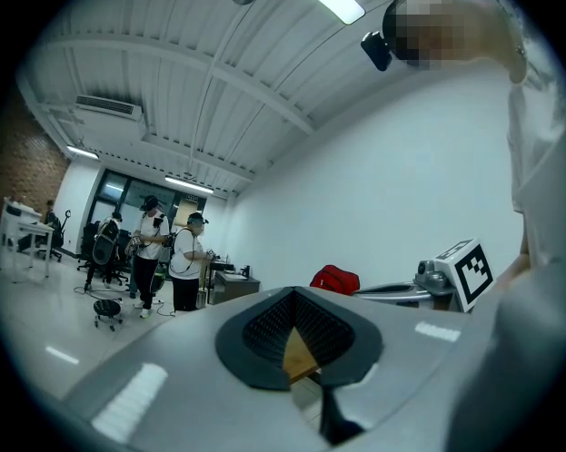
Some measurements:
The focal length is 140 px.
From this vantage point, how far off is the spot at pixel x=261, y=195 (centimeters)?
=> Approximately 242.0 centimeters.
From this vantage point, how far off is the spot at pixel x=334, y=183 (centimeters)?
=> Approximately 117.4 centimeters.
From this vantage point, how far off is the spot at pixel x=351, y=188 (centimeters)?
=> Approximately 103.1 centimeters.
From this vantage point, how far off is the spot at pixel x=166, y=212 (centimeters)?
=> Approximately 325.4 centimeters.
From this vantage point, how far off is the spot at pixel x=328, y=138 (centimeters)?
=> Approximately 136.0 centimeters.
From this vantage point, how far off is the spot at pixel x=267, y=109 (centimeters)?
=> Approximately 149.5 centimeters.
